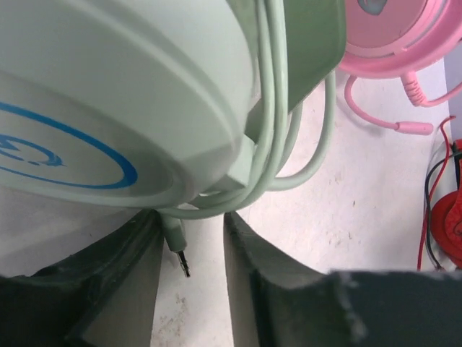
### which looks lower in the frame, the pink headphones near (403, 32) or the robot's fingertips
the robot's fingertips

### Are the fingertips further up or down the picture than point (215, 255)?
up

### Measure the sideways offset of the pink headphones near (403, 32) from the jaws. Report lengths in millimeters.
right by 123mm

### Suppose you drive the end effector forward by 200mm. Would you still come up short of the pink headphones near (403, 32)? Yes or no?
no

